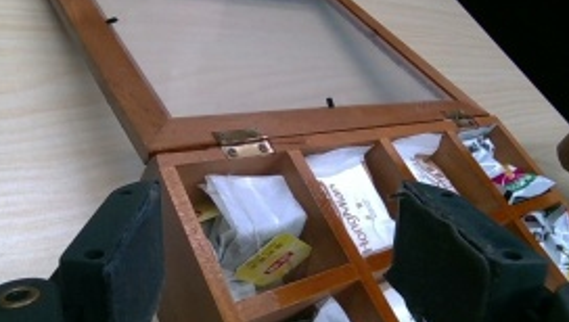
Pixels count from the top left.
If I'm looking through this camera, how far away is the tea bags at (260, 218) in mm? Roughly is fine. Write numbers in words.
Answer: One hundred seventy-eight millimetres
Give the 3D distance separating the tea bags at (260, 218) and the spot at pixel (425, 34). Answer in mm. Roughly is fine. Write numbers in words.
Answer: Four hundred one millimetres
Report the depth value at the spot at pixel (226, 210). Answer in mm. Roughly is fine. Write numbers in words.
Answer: One hundred seventy-two millimetres
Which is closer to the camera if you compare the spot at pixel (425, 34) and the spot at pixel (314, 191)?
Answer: The spot at pixel (314, 191)
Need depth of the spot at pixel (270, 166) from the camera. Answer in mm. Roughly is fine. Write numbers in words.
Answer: Two hundred three millimetres
